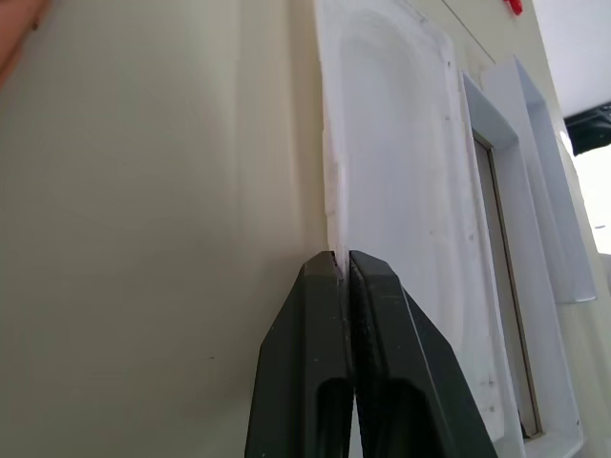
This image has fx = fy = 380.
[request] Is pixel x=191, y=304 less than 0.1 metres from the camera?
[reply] Yes
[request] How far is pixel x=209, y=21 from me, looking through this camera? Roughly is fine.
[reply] 0.10 metres
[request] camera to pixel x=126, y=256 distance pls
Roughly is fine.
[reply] 0.07 metres
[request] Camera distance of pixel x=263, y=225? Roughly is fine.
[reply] 0.09 metres
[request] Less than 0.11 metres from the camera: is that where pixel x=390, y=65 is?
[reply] No
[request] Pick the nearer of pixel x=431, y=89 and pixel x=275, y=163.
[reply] Pixel x=275, y=163
